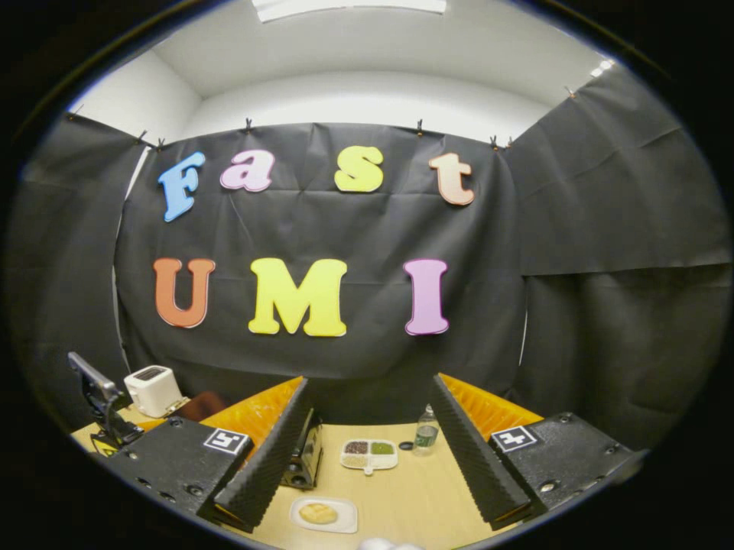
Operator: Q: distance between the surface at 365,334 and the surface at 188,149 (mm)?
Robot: Roughly 1265 mm.
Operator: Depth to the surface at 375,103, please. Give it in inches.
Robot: Roughly 40.6 in.
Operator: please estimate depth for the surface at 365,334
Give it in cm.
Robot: Roughly 80.8 cm.
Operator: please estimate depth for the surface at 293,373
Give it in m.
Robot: Roughly 0.764 m.
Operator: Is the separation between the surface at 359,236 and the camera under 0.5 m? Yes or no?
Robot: No.
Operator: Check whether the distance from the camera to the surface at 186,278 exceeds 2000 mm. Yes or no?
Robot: No.
